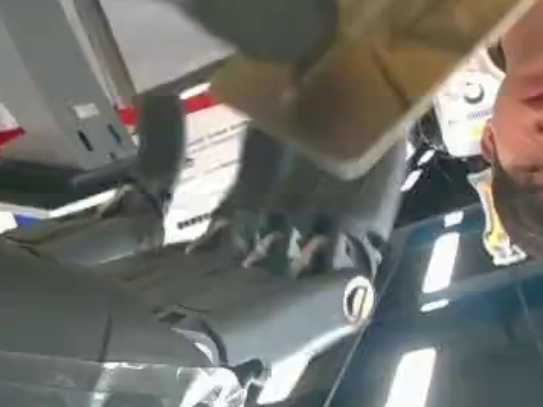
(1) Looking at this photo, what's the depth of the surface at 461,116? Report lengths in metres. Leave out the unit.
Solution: 1.938
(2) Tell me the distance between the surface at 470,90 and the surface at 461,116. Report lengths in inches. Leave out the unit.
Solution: 3.3
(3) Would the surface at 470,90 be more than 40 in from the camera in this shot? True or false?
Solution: true
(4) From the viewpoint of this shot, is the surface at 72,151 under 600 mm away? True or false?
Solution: false
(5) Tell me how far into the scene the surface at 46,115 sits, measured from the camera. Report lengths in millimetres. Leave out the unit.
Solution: 1309
